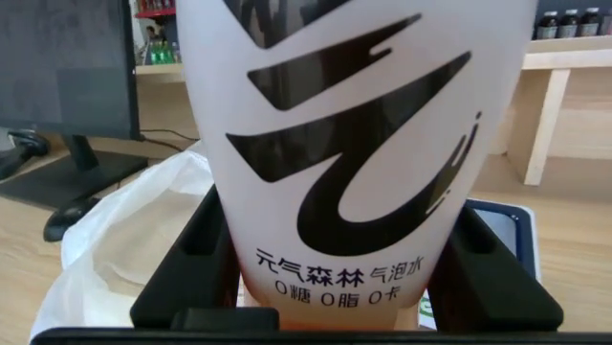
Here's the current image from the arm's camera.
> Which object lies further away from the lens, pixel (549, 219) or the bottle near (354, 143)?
pixel (549, 219)
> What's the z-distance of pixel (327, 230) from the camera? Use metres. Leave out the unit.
0.063
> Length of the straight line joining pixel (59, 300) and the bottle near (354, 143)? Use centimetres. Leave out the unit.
28.5
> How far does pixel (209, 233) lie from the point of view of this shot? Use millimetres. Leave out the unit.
87
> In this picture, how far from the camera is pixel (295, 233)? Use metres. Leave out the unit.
0.065
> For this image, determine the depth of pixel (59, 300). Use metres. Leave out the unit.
0.235
